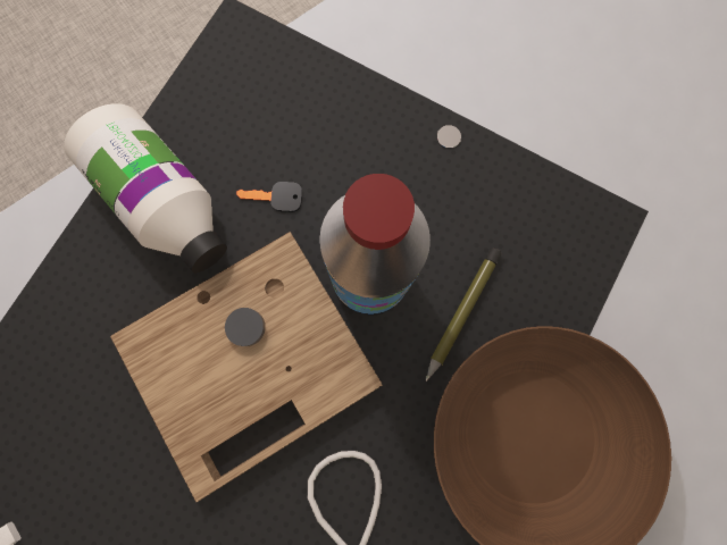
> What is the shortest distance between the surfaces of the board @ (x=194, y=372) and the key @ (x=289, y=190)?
2.0 cm
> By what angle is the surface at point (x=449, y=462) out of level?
50 deg
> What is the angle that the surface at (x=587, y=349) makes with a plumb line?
28 deg
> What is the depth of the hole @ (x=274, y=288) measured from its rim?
0.6 cm
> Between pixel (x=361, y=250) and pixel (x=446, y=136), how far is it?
21.0 cm
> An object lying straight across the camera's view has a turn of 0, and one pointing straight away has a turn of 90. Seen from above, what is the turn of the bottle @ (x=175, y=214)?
48 deg
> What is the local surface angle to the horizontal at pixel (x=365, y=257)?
66 deg
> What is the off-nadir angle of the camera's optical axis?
10 deg
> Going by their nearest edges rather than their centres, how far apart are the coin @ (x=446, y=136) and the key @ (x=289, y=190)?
11.7 cm
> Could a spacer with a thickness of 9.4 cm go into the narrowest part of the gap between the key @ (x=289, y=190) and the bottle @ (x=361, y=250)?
no
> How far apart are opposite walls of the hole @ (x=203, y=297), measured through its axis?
1.0 cm
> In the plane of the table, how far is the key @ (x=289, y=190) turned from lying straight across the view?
4 deg
